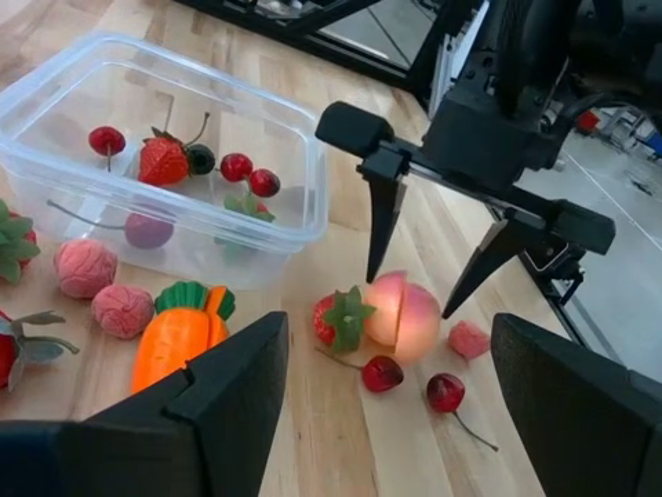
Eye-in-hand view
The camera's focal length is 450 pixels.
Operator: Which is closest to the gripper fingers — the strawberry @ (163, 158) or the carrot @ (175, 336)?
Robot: The carrot.
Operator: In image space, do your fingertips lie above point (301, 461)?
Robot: Yes.
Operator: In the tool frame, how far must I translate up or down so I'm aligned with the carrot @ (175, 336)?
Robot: Down: 0.045 m.
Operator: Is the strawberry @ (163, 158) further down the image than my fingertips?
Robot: No.
